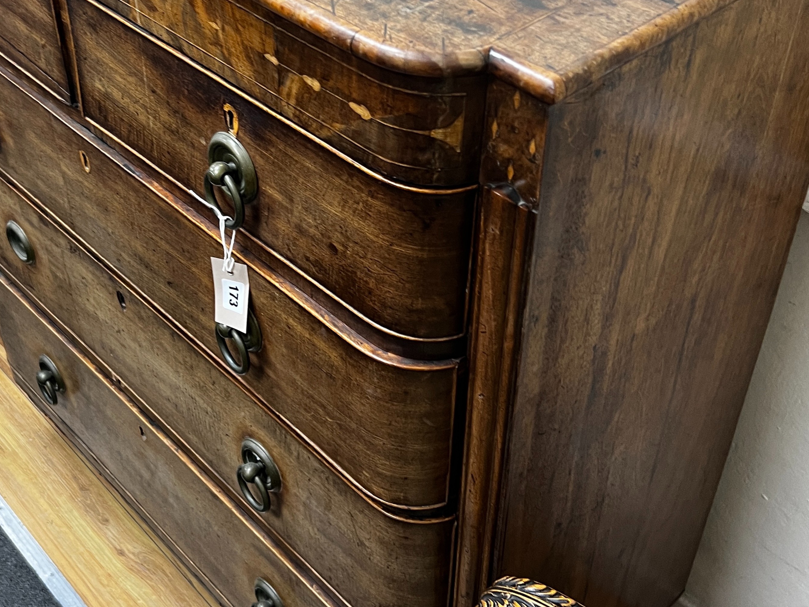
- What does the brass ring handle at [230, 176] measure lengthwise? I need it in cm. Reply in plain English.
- Around 7.5 cm, longest side.
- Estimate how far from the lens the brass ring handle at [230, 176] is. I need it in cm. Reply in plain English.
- I'd estimate 119.7 cm.
